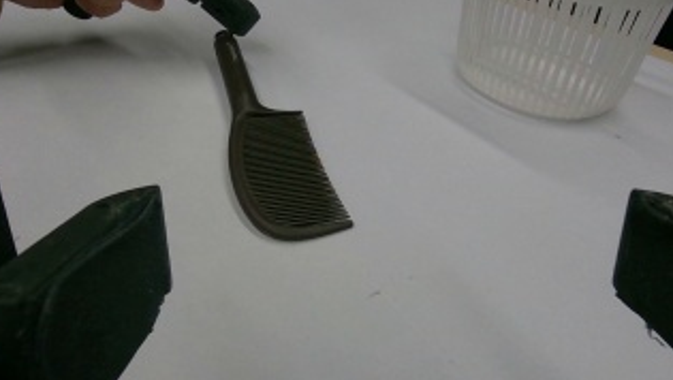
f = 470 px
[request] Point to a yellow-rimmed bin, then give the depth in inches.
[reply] no yellow-rimmed bin visible
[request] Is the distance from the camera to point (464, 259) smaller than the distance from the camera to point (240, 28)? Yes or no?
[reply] yes
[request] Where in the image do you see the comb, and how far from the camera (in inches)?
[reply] (280, 169), 10.3 in
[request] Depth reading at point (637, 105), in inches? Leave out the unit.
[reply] 13.6
